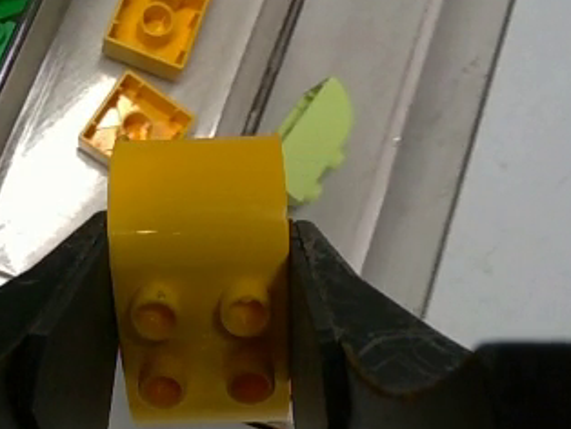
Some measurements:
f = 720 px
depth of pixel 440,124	0.287 meters.
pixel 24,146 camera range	0.267 meters.
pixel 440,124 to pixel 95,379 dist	0.205 meters.
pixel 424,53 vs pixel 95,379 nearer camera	Pixel 95,379.
